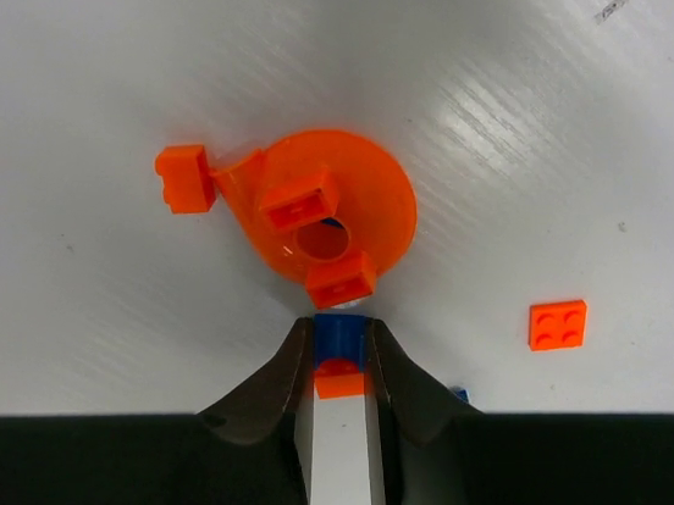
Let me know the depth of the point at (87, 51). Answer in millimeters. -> approx. 112 mm
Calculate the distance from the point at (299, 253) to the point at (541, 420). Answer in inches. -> approx. 3.9 in
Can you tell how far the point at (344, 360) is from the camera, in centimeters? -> approx. 14.8 cm
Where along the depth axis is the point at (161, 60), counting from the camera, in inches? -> approx. 4.4 in
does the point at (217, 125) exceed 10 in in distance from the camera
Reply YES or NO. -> NO
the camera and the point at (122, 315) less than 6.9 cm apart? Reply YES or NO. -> NO
